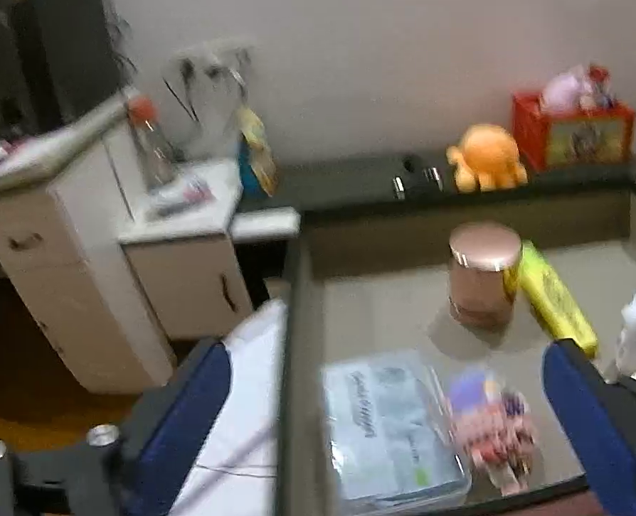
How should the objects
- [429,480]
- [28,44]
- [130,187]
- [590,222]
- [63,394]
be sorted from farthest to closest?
[63,394] > [130,187] > [28,44] > [590,222] > [429,480]

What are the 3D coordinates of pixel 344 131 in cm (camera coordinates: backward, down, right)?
(-123.1, -36.5, 7.3)

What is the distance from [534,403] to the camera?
0.211m

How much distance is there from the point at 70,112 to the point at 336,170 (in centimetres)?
73.6

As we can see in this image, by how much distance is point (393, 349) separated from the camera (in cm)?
26.6

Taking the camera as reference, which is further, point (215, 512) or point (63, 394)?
point (63, 394)

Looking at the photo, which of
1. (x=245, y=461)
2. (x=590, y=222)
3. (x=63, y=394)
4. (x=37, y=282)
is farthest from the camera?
(x=63, y=394)

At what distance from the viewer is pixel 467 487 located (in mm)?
167

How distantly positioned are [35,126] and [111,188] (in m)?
0.265

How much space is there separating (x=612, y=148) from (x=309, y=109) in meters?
0.870

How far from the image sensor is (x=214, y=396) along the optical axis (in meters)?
0.105

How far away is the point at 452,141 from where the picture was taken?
4.031 ft

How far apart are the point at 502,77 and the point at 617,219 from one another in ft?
3.212

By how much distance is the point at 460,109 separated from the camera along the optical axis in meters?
1.167

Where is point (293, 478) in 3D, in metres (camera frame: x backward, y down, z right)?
(-0.164, 0.090, -0.013)

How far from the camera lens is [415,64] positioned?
1.101 m

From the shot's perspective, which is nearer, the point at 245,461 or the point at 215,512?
the point at 215,512

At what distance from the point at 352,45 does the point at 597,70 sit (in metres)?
0.744

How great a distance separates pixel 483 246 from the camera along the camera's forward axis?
0.250 metres

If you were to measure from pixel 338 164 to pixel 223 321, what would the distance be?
0.544 metres

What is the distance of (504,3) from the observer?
3.203ft

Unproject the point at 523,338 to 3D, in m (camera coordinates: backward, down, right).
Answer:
(-0.250, 0.053, 0.127)

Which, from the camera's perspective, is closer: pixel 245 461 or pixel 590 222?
pixel 245 461
